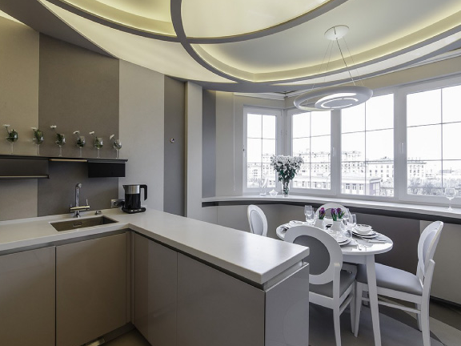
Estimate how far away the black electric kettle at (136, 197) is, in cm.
230.5
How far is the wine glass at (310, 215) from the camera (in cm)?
237.1
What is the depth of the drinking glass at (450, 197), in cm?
253.5
